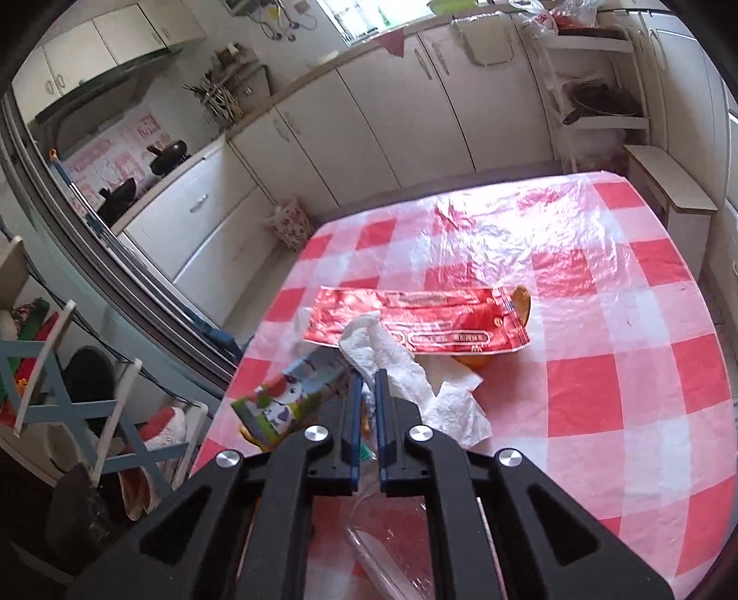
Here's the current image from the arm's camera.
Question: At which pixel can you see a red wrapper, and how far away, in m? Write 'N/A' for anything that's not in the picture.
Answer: (415, 323), 0.19 metres

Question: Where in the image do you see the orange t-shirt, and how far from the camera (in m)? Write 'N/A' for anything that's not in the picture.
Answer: N/A

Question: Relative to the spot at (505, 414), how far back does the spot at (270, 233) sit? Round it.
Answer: 1.33 metres

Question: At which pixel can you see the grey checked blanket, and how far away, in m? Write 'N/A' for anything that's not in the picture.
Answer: N/A

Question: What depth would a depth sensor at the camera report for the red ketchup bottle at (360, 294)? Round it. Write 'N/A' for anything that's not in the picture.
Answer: N/A

